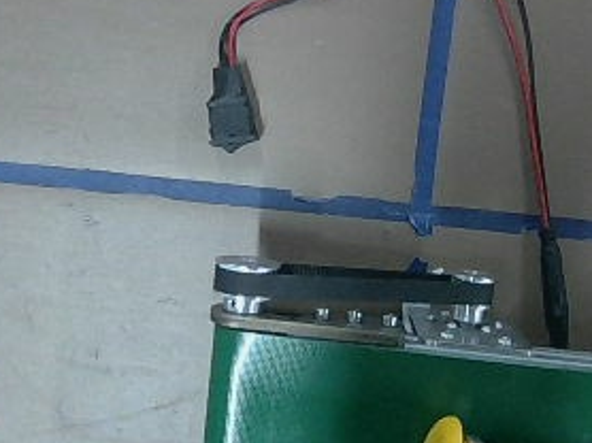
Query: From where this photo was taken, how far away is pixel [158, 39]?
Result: 47 cm.
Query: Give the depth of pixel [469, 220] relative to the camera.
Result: 47 cm.
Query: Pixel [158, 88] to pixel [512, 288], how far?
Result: 19 cm.
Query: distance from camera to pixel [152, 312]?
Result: 48 cm.
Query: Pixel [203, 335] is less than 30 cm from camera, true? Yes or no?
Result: No.
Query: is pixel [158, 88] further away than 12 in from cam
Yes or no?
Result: Yes.
